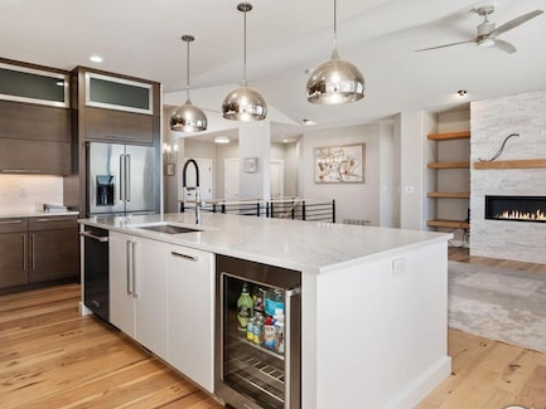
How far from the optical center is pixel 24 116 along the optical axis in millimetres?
4085

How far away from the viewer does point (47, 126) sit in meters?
4.27

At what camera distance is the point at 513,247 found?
6.02 meters

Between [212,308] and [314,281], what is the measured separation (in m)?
0.65

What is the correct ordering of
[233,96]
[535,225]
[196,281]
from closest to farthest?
[196,281]
[233,96]
[535,225]

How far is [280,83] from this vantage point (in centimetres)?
714

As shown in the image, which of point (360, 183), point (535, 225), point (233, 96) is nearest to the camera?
point (233, 96)

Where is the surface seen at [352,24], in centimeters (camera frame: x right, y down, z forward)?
(78, -179, 384)

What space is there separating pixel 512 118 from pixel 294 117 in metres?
4.04

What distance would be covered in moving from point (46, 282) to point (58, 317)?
1108 millimetres

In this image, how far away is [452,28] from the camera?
4719 mm

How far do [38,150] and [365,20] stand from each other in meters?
3.82

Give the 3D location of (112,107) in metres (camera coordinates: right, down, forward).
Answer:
(-2.03, -1.22, 4.66)

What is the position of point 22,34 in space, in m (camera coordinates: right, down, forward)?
(-2.29, -1.55, 3.31)

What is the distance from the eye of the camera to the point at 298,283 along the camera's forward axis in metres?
1.50

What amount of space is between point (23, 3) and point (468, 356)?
406cm

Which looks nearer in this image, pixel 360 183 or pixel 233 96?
pixel 233 96

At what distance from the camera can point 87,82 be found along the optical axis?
4417 millimetres

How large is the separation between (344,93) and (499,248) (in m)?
5.03

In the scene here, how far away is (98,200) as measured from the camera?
176 inches

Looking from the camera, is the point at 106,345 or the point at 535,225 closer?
the point at 106,345

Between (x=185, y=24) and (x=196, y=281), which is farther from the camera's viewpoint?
(x=185, y=24)

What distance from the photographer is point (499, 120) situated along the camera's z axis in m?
6.09
